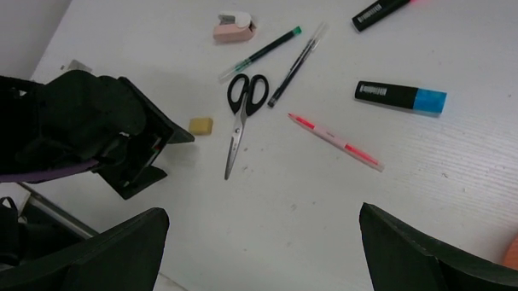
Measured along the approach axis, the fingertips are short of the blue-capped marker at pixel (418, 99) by 23.2 cm.
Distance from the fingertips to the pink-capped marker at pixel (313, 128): 30.2 cm.
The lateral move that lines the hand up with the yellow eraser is 10.2 cm to the left.
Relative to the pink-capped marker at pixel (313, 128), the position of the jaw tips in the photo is lower.
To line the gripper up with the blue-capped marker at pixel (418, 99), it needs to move 17.4 cm to the right.
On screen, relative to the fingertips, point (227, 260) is lower.
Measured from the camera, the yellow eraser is 49.4 cm away.
